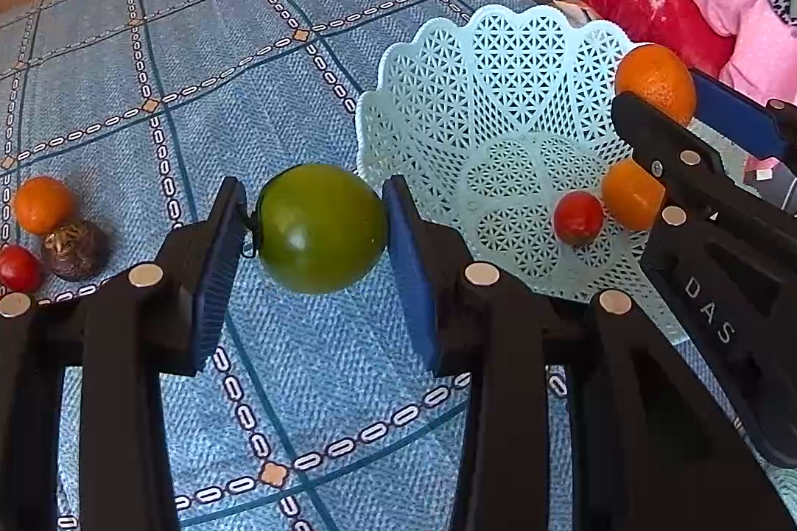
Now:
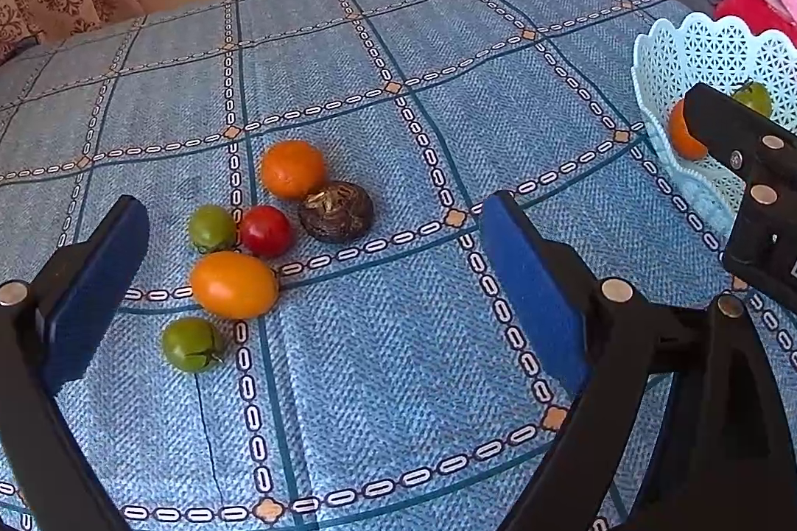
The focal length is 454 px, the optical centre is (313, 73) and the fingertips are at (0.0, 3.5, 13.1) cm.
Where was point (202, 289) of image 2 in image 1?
out of view
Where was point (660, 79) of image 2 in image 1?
[432, 89]
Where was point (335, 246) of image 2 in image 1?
[75, 283]
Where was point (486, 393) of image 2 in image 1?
[203, 441]
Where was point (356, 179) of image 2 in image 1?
[99, 212]
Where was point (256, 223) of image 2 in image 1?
[7, 262]
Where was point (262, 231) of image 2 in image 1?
[12, 270]
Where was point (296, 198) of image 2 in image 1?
[42, 236]
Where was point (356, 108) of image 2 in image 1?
[113, 131]
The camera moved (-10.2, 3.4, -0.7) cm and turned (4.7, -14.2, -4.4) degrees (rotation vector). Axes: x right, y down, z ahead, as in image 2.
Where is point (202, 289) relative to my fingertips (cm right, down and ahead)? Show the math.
In image 1: out of view, so can't triangulate
Depth ≈ 20.1 cm
Right of the camera ≈ -5.5 cm
Down from the camera ≈ 10.7 cm
From the fingertips = (right, down, depth) - fingertips = (-5.5, 10.7, 20.1) - (0.0, 3.5, 13.1) = (-5.5, 7.2, 7.0) cm
Would the fingertips close on that exact spot? no
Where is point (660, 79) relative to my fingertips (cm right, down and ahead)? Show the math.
In image 1: (432, 89)
Lens distortion: too large to triangulate
Depth ≈ 23.6 cm
Right of the camera ≈ 23.0 cm
Down from the camera ≈ 0.4 cm
From the fingertips = (right, down, depth) - fingertips = (23.0, 0.4, 23.6) - (0.0, 3.5, 13.1) = (23.0, -3.1, 10.5) cm
Would the fingertips close on that exact spot? no
